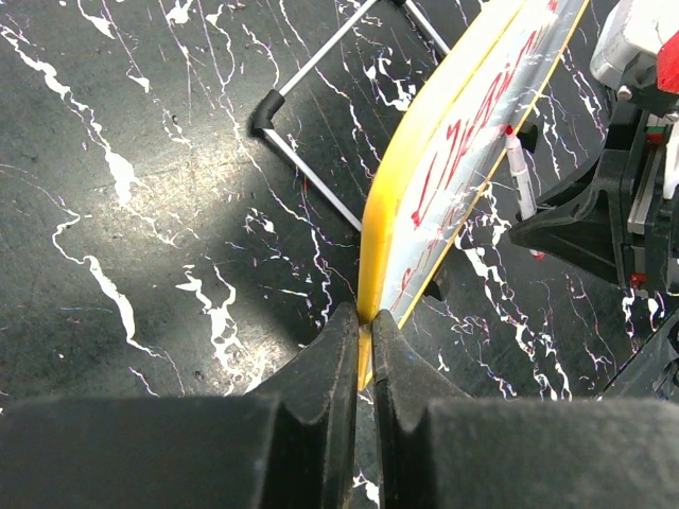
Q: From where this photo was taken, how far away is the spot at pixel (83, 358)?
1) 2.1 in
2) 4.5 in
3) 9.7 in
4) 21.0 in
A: 3
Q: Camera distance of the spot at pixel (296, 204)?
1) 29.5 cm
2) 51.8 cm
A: 1
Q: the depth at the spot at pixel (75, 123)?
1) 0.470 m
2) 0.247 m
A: 2
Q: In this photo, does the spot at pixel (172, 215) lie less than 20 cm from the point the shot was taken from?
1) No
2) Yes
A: 1
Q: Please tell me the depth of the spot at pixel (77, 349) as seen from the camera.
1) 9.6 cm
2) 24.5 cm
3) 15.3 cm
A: 2
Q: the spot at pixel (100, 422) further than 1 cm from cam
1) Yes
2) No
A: 1
